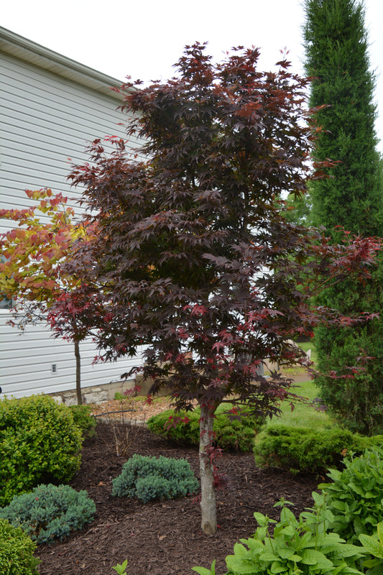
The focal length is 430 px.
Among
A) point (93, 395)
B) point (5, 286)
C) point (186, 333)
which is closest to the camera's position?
point (186, 333)

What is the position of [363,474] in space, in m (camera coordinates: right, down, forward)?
(1.07, 1.17, 2.65)

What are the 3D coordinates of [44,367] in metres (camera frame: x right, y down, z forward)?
(-2.61, 1.42, 7.54)

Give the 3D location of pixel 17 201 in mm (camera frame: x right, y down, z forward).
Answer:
(-3019, -1491, 7391)

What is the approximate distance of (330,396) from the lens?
6.12 meters

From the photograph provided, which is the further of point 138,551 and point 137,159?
point 137,159

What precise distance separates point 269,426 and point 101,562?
2279 millimetres

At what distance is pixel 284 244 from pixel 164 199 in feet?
3.17

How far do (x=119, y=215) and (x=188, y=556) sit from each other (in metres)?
2.55

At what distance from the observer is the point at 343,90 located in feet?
20.4

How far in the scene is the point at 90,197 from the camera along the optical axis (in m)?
3.39

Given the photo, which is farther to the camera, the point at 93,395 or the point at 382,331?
the point at 93,395

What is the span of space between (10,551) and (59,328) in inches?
64.6

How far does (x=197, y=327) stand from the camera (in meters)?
2.86

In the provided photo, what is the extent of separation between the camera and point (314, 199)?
6.59 m

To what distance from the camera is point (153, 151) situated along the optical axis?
3.61 m

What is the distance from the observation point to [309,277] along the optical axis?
3465 millimetres

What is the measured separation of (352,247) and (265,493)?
250 cm

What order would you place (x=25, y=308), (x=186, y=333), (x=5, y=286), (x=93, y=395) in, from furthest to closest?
(x=93, y=395) → (x=25, y=308) → (x=5, y=286) → (x=186, y=333)

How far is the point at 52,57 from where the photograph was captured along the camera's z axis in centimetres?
752

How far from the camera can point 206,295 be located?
3.21m

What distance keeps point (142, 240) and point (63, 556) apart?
2425 mm

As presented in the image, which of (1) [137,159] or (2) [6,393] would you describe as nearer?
(2) [6,393]
